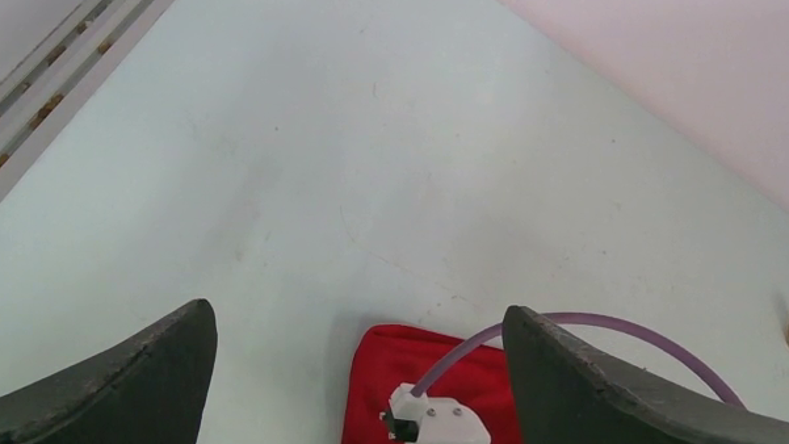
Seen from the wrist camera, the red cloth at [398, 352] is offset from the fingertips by 3.5 cm right.
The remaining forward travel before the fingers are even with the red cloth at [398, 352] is 16.7 cm.
